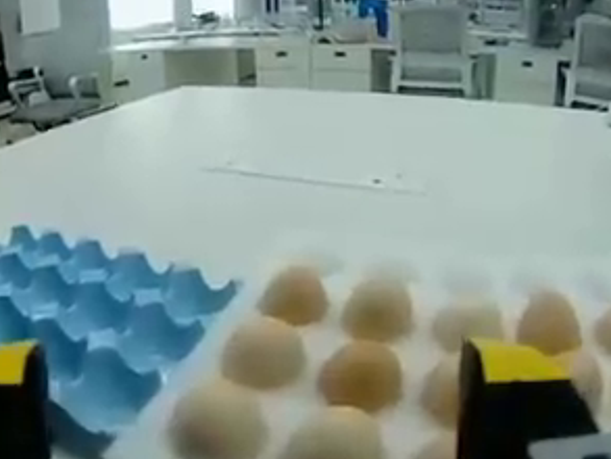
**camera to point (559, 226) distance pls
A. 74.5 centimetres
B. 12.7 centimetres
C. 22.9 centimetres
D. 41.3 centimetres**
D

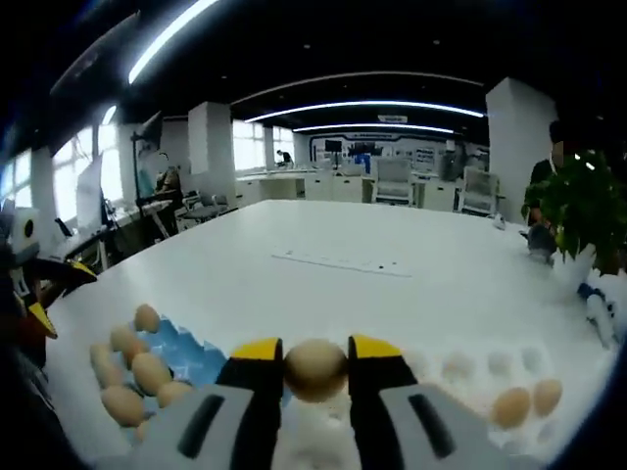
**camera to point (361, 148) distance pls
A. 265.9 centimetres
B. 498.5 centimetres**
B

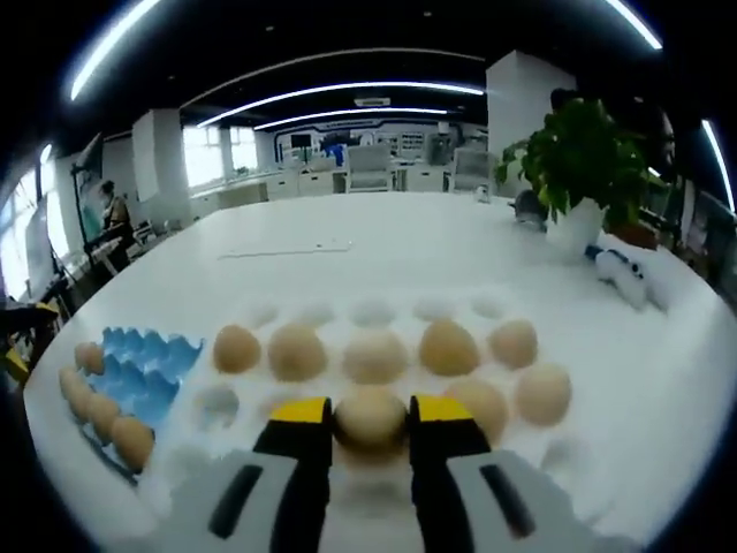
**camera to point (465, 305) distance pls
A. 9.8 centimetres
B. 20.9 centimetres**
B

